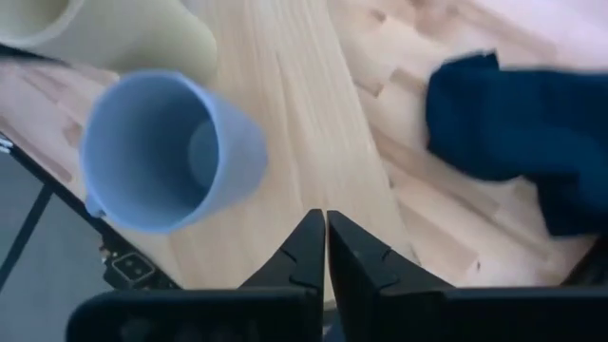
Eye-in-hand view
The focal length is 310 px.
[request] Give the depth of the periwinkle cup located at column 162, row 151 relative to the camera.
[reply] 226 mm, roughly.
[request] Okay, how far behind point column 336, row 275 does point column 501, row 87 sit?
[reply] Estimated 221 mm.
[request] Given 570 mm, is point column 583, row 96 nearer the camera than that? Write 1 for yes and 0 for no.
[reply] 1
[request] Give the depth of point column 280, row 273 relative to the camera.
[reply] Estimated at 64 mm.
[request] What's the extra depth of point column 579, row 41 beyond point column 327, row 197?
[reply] 83 mm behind.
